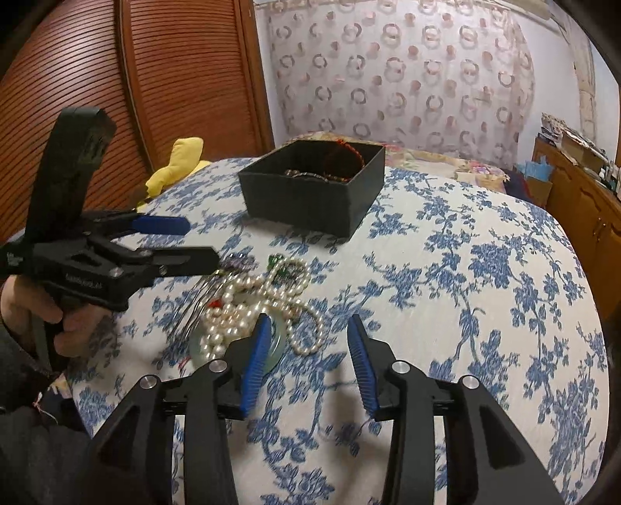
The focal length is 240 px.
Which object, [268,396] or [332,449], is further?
[268,396]

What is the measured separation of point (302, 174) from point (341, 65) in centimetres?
195.3

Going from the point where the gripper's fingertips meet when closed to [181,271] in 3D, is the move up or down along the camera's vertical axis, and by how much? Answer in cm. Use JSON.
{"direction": "up", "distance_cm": 3.1}

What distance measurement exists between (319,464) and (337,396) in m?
0.043

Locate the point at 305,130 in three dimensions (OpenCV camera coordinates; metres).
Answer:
(-0.038, -1.271, 2.072)

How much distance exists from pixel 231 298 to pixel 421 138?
6.926 feet

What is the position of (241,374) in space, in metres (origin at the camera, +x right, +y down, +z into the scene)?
(-0.023, 0.039, 0.074)

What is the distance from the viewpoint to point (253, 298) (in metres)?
0.168

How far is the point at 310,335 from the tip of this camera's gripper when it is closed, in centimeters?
2.9

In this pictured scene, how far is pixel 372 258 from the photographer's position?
0.666ft

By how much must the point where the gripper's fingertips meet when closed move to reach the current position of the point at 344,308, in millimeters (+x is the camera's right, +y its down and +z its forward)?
(24, -3, 39)

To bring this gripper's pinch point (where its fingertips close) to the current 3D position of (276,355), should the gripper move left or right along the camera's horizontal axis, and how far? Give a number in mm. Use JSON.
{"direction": "left", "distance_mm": 22}

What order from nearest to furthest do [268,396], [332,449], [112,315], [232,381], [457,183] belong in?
[232,381]
[332,449]
[268,396]
[112,315]
[457,183]

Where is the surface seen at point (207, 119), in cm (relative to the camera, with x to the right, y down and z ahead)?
(-48.2, -67.7, 91.7)

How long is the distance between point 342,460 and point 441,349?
3.65 inches

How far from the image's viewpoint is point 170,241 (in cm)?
26.2

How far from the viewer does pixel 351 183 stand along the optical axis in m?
0.187

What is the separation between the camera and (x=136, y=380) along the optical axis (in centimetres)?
13.2

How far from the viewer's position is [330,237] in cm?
23.0

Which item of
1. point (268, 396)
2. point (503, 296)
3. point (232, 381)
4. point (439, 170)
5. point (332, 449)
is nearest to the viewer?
point (232, 381)

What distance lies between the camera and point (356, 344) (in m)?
0.103

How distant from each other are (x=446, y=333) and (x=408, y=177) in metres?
0.251

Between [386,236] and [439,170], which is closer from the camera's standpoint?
[386,236]

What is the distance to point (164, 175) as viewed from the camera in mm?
570

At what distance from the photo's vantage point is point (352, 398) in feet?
0.396

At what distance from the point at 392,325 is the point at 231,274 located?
12.6 centimetres
